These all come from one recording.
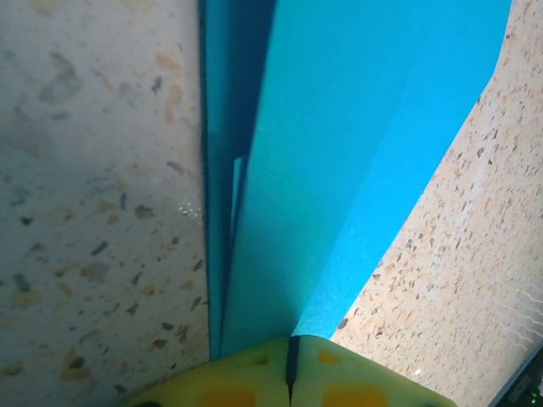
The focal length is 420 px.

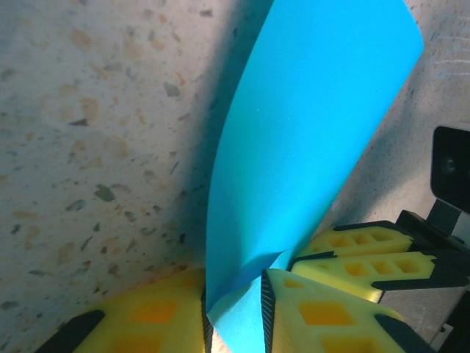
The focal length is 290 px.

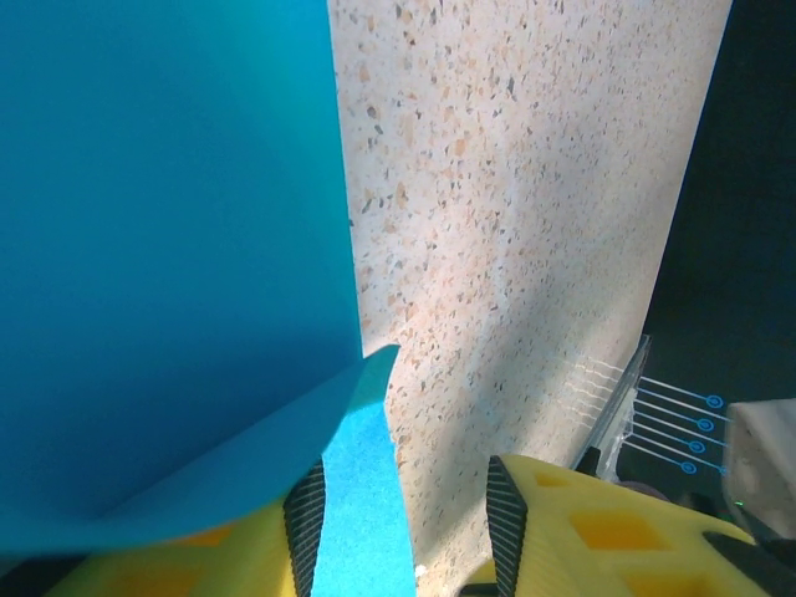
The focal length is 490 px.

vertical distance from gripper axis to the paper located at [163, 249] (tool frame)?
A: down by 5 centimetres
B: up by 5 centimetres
B: up by 5 centimetres
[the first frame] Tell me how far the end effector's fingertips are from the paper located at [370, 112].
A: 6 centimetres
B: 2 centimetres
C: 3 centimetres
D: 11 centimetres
A: 6 centimetres
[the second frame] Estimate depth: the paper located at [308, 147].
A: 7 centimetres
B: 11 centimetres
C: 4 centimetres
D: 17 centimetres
B: 11 centimetres
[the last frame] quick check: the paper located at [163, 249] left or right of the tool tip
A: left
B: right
A: left
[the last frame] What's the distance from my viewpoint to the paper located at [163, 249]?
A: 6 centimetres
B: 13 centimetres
A: 6 centimetres
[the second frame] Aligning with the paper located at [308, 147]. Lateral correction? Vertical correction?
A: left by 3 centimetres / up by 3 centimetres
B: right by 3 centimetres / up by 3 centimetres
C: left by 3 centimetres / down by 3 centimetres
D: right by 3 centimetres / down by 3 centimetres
B: right by 3 centimetres / up by 3 centimetres
